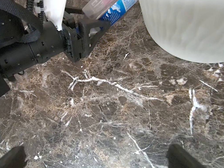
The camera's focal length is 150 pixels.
wrist-cam end effector alignment to the bottle @ <113, 4> (mm):
right 36; up 64
depth to the bottle @ <113, 4> (mm):
277
